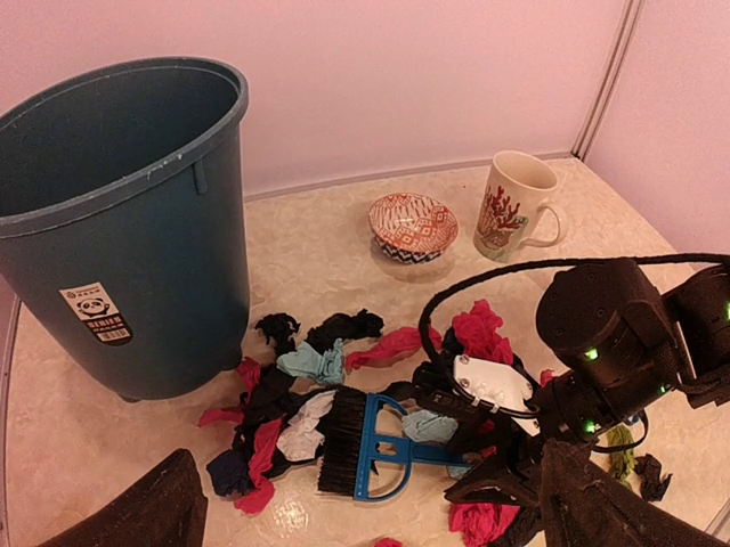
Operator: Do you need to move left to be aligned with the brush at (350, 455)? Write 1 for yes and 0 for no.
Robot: 1
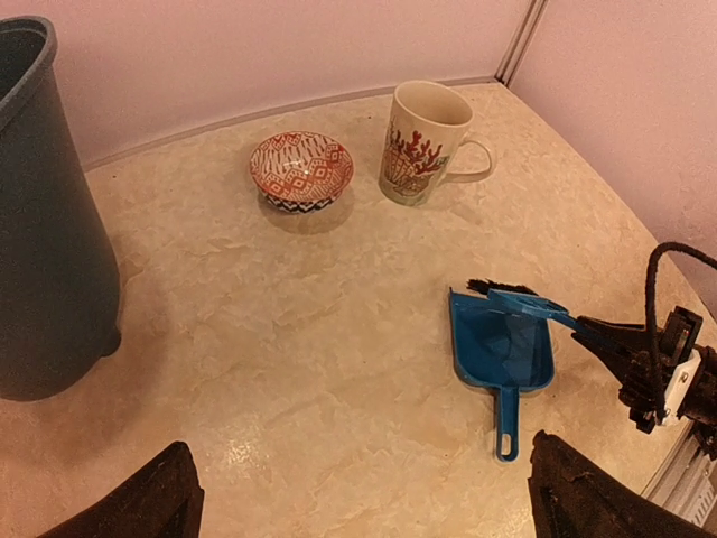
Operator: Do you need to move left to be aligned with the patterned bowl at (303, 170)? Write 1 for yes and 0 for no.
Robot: 1
